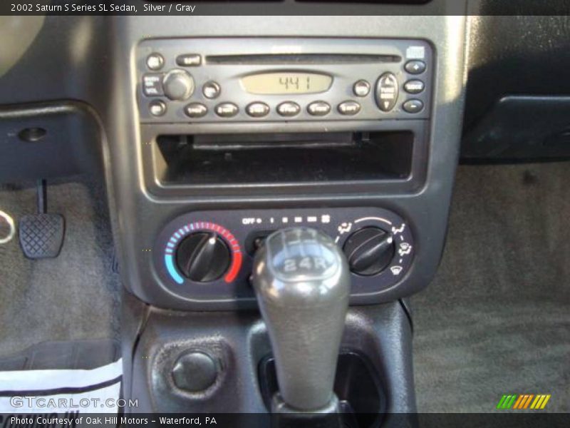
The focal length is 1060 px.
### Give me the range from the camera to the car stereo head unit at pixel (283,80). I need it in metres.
0.687m

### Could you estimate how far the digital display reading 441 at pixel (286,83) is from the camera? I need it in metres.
0.688m

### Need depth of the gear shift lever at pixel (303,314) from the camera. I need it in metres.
0.586m

